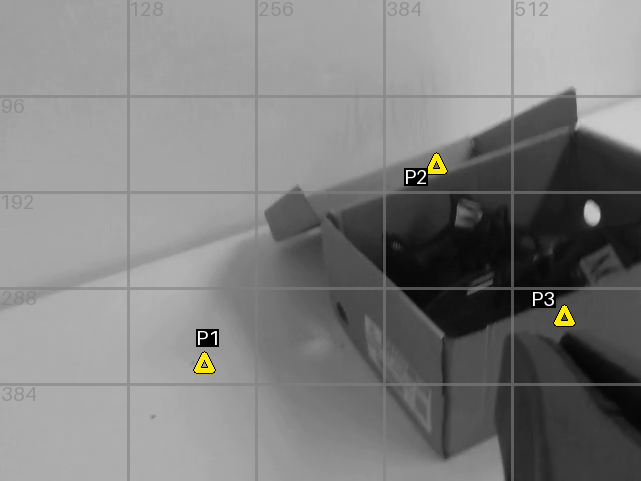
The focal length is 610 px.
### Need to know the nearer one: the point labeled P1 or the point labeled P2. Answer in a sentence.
It's the point labeled P1.

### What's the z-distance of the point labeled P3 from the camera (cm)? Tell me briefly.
45.7 cm or so.

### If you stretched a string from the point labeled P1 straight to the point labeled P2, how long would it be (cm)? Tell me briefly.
43.6 cm or so.

